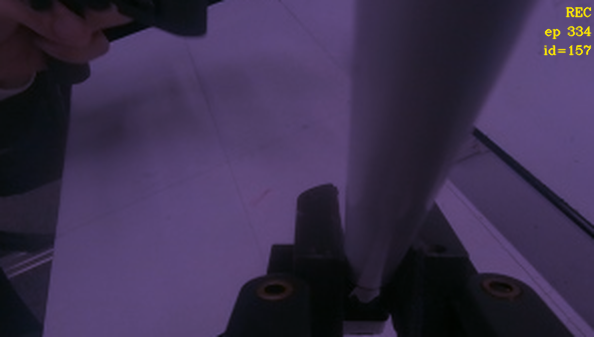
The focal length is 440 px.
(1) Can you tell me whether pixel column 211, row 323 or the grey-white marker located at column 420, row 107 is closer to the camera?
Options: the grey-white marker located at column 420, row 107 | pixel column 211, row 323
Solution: the grey-white marker located at column 420, row 107
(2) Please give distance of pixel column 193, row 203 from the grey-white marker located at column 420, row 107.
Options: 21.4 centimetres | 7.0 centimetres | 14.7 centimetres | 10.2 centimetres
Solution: 21.4 centimetres
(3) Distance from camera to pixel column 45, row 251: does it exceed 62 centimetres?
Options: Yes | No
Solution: Yes
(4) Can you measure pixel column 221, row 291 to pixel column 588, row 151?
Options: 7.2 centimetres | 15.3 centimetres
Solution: 15.3 centimetres
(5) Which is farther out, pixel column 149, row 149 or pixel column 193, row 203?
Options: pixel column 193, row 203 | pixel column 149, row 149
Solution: pixel column 149, row 149
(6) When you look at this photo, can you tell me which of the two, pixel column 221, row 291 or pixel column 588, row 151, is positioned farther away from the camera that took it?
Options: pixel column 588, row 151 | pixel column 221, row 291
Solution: pixel column 221, row 291
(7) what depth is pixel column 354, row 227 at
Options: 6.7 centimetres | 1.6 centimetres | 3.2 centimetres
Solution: 6.7 centimetres
